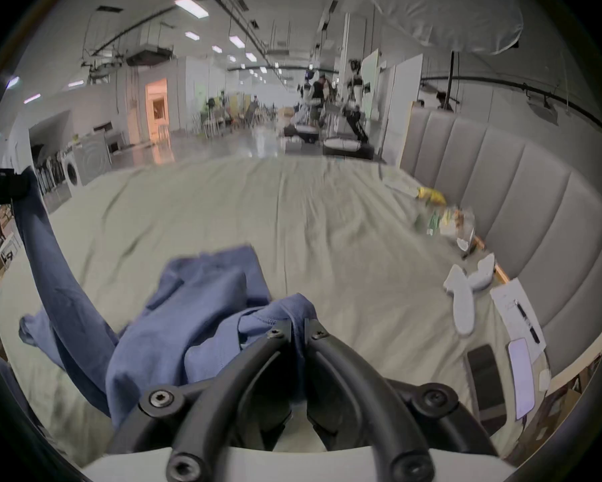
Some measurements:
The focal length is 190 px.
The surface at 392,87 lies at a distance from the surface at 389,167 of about 2772 millimetres.
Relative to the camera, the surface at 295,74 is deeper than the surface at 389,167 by 3850 millimetres.
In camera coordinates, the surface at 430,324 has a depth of 236 millimetres.
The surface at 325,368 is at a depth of 68 millimetres.
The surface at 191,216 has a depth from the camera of 412 millimetres.
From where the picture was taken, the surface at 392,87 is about 2238 millimetres away.
